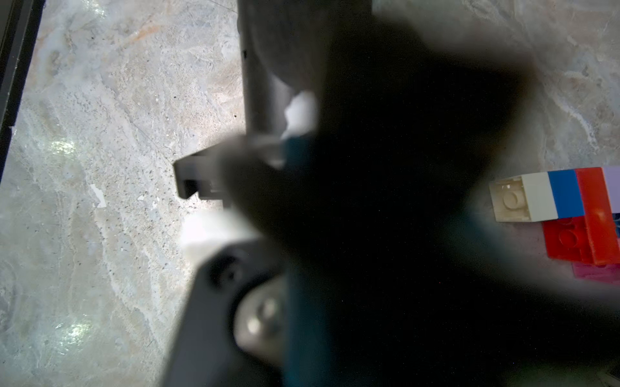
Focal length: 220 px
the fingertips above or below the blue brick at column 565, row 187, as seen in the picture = Below.
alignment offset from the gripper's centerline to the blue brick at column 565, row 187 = 0.171 m to the right, 0.023 m up.
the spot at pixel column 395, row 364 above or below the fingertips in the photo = Below.
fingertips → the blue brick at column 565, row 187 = 0.187 m.
